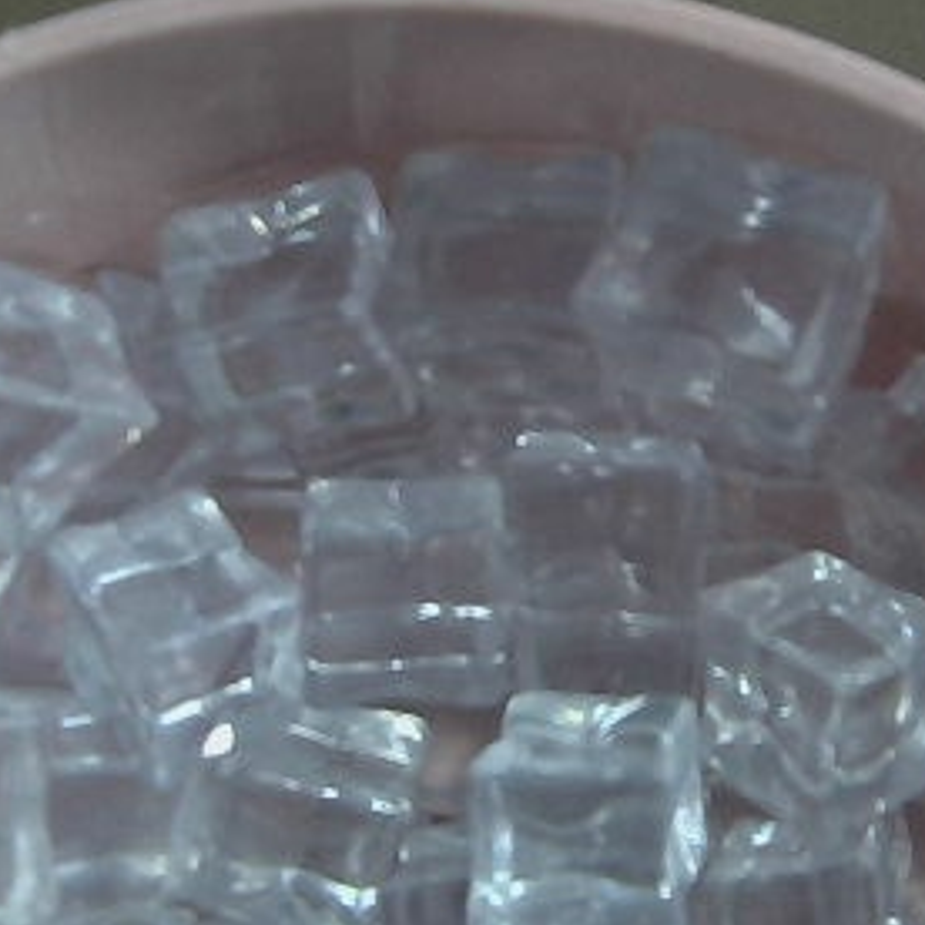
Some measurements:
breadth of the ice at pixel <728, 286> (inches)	1.1
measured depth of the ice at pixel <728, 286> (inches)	6.0
